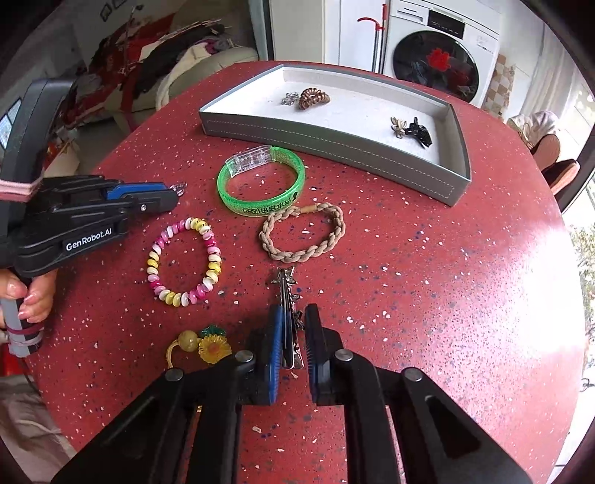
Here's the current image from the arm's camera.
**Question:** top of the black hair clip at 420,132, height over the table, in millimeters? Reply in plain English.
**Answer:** It reaches 21 mm.

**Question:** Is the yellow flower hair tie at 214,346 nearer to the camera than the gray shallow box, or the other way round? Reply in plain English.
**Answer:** It's the yellow flower hair tie.

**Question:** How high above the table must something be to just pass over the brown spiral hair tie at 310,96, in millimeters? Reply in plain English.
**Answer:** Its top is 22 mm up.

